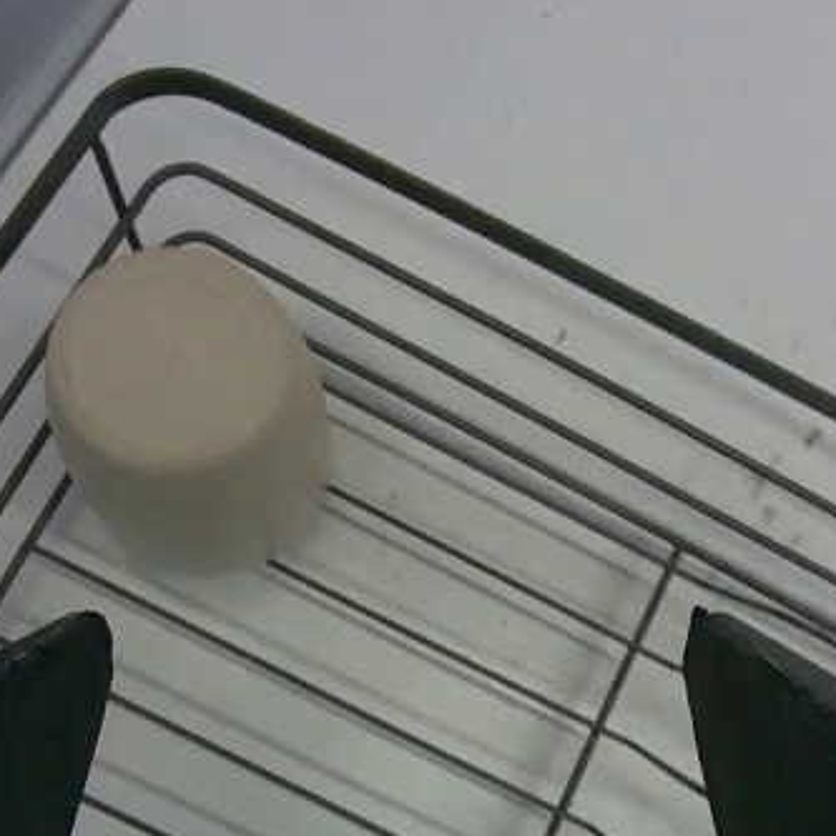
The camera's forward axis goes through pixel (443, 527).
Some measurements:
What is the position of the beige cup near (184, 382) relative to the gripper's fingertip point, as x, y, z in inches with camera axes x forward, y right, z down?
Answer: (2.5, -1.9, -2.2)
